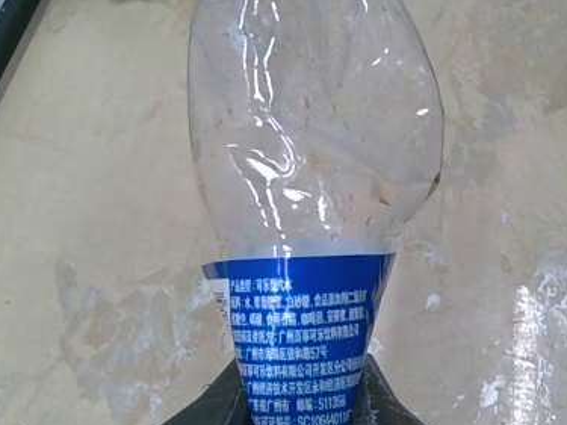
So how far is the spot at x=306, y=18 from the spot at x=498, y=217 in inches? 10.6
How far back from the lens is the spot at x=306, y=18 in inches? 4.4
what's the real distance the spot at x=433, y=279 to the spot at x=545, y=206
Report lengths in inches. 3.3
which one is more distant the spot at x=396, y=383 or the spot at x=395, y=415 spot at x=396, y=383
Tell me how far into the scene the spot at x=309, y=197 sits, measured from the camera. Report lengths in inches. 4.0
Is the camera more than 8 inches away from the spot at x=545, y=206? yes
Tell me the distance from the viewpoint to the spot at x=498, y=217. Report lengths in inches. 13.7
